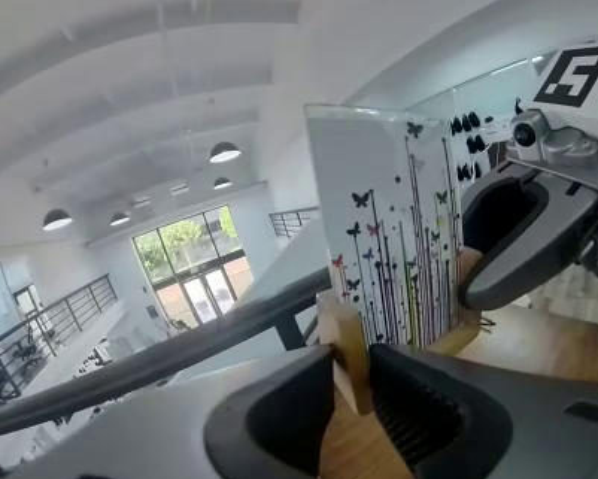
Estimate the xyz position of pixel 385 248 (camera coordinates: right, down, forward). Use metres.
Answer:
(0.037, 0.004, 0.091)

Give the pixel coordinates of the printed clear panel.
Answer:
[384, 230]

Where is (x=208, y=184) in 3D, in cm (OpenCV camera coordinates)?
(-236.9, -139.7, 573.0)

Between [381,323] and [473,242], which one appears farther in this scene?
[473,242]

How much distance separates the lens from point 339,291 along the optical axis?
9.9 centimetres

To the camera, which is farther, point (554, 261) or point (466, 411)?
point (554, 261)

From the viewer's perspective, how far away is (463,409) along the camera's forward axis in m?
0.04

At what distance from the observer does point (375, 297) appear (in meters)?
0.10

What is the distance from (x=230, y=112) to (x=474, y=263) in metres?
5.14

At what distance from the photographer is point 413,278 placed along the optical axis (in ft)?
0.32

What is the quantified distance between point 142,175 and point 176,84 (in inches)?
110.22

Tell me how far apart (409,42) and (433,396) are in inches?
87.26

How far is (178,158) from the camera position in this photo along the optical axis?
515.6 cm

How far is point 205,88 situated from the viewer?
3.34 metres

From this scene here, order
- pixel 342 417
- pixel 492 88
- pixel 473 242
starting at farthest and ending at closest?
pixel 492 88 > pixel 342 417 > pixel 473 242

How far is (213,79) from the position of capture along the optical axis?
320.7 cm

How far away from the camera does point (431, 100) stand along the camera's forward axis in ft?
9.99

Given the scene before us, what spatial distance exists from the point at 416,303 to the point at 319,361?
54mm
